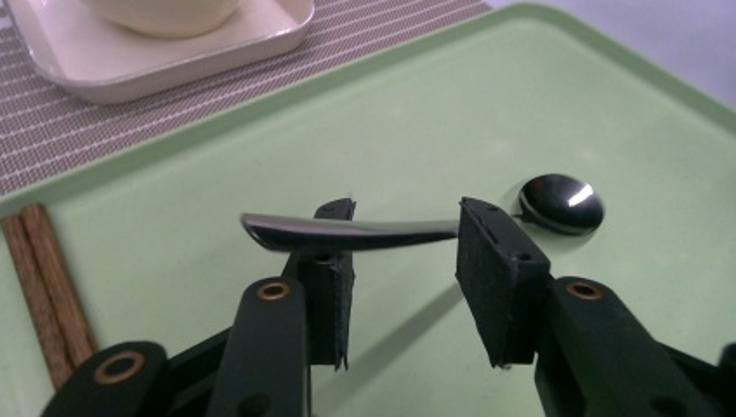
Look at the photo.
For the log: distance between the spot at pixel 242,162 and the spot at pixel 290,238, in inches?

roughly 4.4 in

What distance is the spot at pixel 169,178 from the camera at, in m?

It's about 0.168 m away.

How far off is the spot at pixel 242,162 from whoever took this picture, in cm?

Estimated at 17.8 cm.

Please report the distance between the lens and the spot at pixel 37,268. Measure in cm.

13.6 cm.

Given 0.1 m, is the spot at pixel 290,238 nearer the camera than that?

Yes

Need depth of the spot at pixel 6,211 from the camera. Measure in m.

I'd say 0.143 m.

